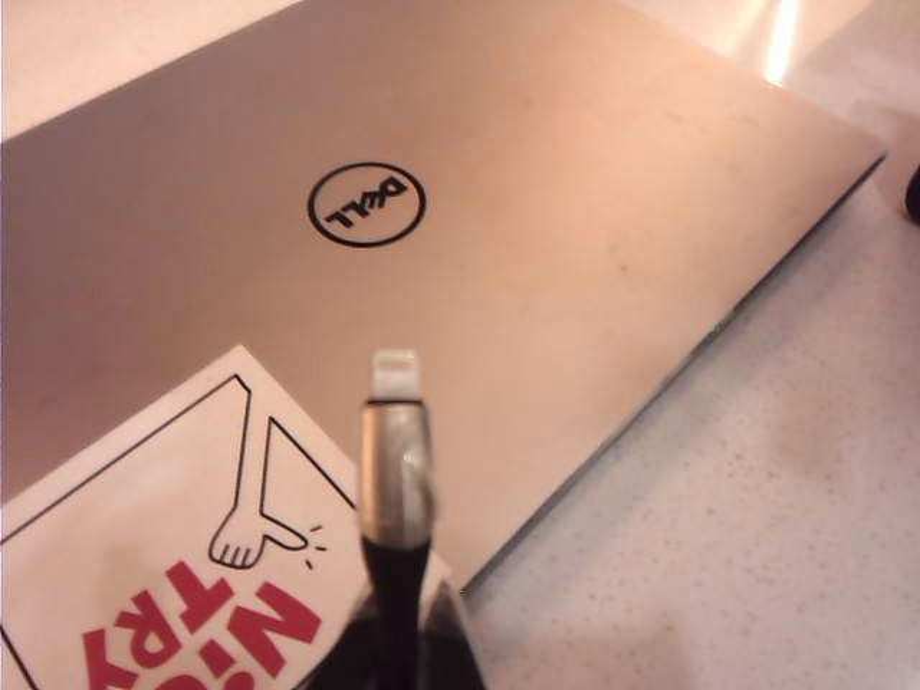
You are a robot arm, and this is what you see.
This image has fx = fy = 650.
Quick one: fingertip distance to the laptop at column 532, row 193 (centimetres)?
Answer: 16.5 cm from the fingertips.
